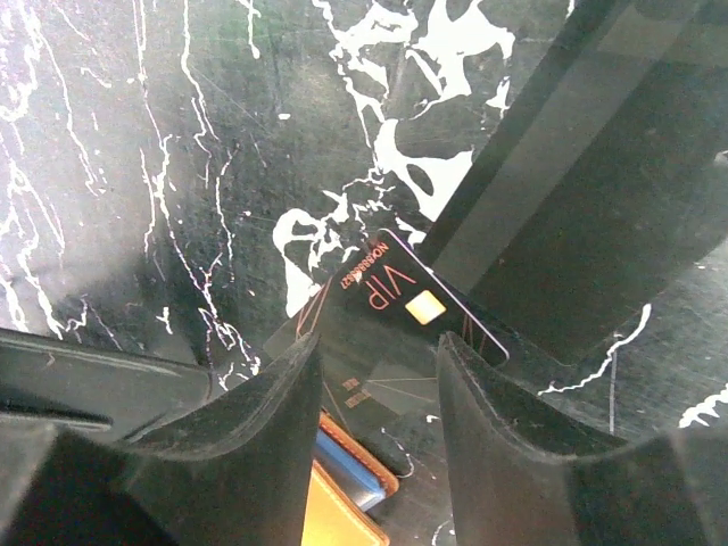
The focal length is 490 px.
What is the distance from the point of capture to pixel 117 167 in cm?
18.7

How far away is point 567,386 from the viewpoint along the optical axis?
138mm

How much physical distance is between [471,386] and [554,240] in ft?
0.15

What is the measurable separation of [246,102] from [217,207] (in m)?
0.04

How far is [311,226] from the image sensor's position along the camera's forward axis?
6.10 inches

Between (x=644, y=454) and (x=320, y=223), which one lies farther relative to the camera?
(x=320, y=223)

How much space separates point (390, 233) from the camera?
142 millimetres

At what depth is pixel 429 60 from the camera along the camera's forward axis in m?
0.11

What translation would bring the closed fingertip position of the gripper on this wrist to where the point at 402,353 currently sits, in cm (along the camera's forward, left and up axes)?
(1.5, -0.8, -0.6)

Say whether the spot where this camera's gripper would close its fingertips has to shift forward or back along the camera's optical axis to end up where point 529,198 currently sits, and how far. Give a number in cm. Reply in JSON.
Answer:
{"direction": "back", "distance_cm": 3.2}

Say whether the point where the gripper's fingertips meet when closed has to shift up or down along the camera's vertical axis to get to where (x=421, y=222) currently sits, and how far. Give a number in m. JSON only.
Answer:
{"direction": "up", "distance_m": 0.034}

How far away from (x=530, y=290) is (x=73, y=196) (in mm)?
188

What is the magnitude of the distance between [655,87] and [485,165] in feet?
0.13

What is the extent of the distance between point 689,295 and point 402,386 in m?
0.09

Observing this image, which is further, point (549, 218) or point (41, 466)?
point (549, 218)

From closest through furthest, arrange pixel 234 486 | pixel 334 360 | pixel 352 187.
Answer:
pixel 234 486 → pixel 352 187 → pixel 334 360

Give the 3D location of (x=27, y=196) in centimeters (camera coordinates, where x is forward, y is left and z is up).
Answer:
(22.8, 15.2, 3.5)

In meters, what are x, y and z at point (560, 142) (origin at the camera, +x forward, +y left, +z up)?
(0.108, -0.044, 0.029)

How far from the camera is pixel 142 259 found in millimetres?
209

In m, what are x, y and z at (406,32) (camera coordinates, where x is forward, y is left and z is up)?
(0.112, -0.010, 0.055)

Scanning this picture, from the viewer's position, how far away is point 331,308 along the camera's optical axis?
0.17 meters

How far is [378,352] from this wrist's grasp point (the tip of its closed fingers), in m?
0.02

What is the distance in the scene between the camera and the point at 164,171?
17.5 cm

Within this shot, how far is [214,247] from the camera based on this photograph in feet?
0.60

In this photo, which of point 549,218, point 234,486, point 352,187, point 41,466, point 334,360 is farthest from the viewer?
point 334,360

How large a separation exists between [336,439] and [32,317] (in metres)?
0.21
